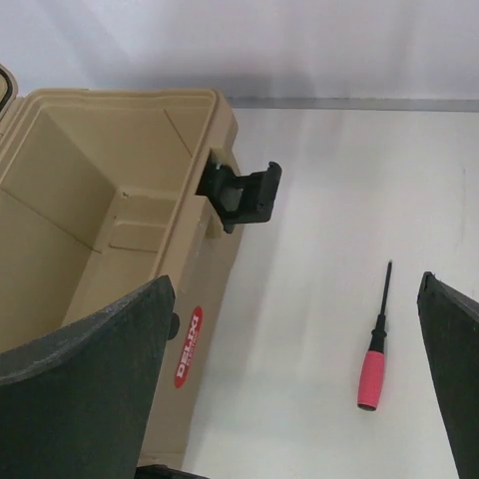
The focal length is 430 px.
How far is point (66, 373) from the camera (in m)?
0.08
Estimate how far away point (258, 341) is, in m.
0.47
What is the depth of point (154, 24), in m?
0.56
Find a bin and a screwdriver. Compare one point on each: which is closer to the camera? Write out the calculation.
Bin: at (45, 207), depth ≈ 47.4 cm
Screwdriver: at (371, 381), depth ≈ 41.5 cm
Comparison: 41.5 < 47.4
Closer to the camera: screwdriver
